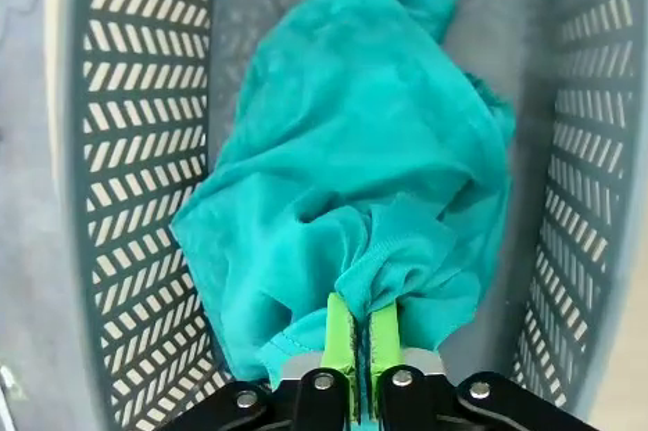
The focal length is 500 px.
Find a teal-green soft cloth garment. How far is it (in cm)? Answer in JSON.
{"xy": [358, 183], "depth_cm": 21.0}
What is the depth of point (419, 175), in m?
0.210
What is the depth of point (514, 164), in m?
0.269
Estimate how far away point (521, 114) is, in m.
0.263
